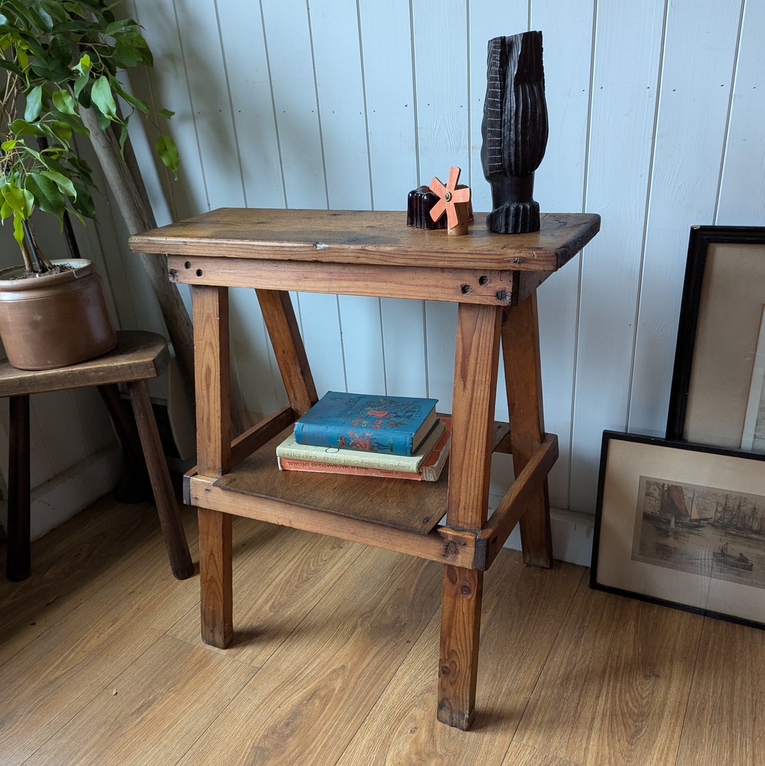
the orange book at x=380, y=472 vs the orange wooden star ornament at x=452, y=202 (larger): orange book
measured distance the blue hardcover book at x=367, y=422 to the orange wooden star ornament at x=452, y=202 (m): 0.34
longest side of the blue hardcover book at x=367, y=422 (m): 0.19
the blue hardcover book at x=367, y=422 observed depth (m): 1.45
